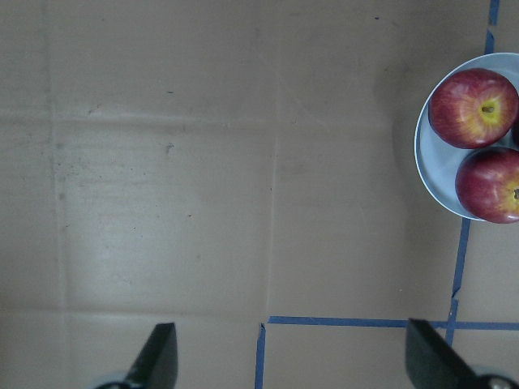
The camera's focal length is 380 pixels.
Query: how much to nudge the hand left or right for the apple near (474,104)
Result: 7.5 inches right
Query: Would the apple near (474,104) remain out ahead of the end effector after it moves 3.7 inches forward? (Y/N)
Result: Y
